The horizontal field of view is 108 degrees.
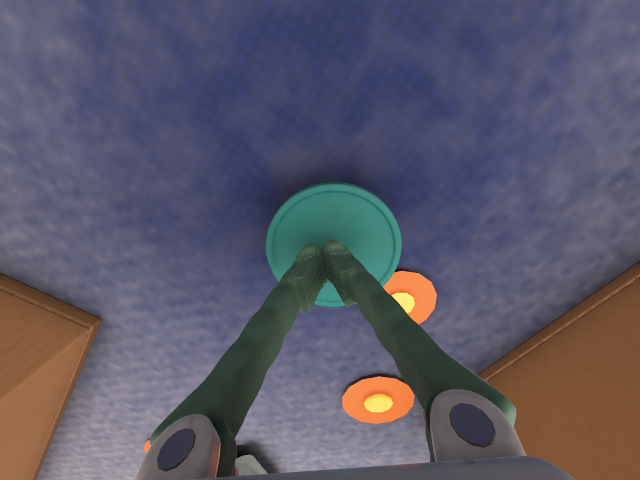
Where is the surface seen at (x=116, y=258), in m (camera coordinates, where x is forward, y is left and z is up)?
(0.273, 0.237, -0.022)

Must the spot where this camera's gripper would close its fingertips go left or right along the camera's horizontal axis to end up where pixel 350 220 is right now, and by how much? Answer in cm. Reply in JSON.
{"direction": "right", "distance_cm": 2.1}

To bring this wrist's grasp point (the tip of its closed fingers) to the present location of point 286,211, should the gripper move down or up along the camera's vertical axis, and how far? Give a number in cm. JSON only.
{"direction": "up", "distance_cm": 3.7}

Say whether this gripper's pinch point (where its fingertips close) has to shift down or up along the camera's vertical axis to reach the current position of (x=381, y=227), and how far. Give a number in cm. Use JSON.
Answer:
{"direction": "up", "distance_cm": 2.5}

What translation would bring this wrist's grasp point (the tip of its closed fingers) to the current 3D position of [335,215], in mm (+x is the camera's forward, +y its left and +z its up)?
(10, -9, 35)

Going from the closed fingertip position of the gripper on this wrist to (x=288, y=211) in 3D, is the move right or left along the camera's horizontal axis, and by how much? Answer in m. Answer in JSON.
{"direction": "left", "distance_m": 0.029}

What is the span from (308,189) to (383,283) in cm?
10.5

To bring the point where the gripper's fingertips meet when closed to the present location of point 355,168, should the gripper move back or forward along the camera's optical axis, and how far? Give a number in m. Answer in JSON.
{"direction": "forward", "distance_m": 0.052}

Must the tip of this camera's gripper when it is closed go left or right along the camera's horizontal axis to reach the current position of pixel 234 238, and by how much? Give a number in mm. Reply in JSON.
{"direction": "left", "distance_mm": 99}

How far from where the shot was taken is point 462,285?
0.278 metres

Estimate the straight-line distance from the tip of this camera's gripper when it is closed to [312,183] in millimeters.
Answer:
93

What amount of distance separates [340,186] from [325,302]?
10.7 centimetres

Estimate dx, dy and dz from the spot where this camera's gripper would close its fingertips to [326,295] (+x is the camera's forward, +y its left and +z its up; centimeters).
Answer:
(4.0, -0.2, -3.6)

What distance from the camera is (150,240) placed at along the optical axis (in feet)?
0.862

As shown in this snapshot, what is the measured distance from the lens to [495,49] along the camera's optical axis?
0.190 metres

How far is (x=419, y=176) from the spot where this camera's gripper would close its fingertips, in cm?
13.3

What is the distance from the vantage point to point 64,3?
0.183 meters

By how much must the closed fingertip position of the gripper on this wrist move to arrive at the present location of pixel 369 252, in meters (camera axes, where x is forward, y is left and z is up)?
(0.022, -0.038, 0.004)

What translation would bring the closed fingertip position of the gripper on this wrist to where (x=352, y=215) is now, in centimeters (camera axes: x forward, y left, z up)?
(1.0, -2.2, 3.5)

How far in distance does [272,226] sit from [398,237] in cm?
10.3
